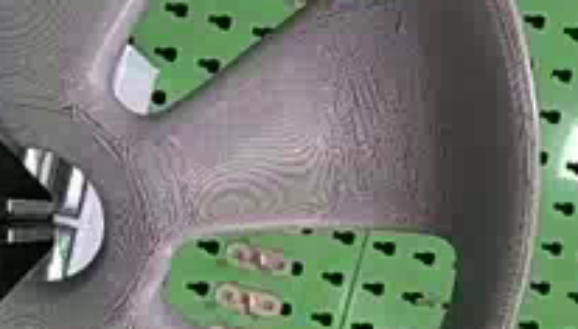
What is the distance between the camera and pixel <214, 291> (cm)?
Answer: Depth: 69.5 cm.
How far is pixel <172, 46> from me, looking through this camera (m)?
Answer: Roughly 0.690 m from the viewpoint.
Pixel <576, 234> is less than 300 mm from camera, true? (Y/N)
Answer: N
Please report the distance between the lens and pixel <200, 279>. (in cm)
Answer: Around 69.4 cm.
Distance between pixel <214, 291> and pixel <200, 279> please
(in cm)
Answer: The distance is about 2.1 cm.
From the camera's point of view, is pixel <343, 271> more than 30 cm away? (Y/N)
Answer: Y
